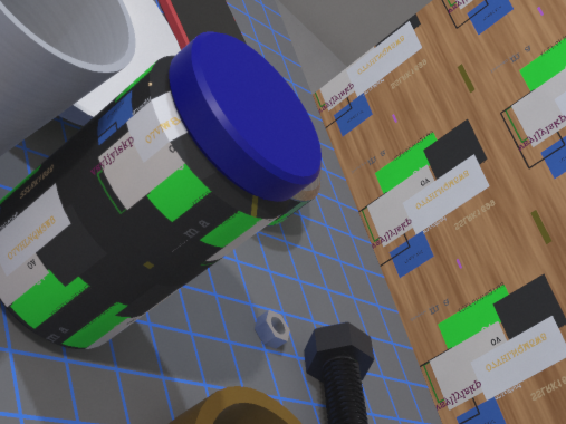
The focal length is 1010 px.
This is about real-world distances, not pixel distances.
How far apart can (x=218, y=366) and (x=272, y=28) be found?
1.169ft

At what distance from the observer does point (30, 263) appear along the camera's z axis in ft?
1.21

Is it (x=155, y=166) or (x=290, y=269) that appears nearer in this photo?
(x=155, y=166)

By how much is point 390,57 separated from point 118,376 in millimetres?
572

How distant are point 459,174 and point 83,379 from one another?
509 mm

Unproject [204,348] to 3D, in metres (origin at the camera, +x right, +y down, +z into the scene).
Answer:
(-0.036, 0.063, 0.469)

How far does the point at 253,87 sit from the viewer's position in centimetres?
36.0

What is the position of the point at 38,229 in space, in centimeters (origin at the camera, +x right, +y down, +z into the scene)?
(-8.9, 0.6, 36.6)

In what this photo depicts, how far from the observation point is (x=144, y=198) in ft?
1.13

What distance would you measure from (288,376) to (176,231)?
182 millimetres

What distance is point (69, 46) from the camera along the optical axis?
367 mm

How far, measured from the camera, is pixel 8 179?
42.9 cm

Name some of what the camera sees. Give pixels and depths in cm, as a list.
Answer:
- jar (150,193): 34.3 cm
- nut (271,329): 50.6 cm
- bolt (342,378): 50.7 cm

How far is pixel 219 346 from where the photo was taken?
1.572 feet

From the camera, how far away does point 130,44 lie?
0.35m

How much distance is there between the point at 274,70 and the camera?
382mm

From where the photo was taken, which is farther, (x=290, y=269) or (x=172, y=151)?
(x=290, y=269)
